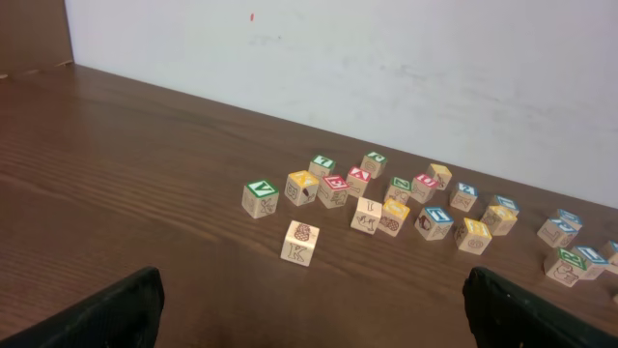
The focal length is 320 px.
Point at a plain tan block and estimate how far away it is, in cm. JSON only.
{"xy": [368, 216], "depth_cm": 36.8}
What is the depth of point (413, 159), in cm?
59.5
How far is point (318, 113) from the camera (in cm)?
60.8
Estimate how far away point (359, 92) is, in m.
0.577
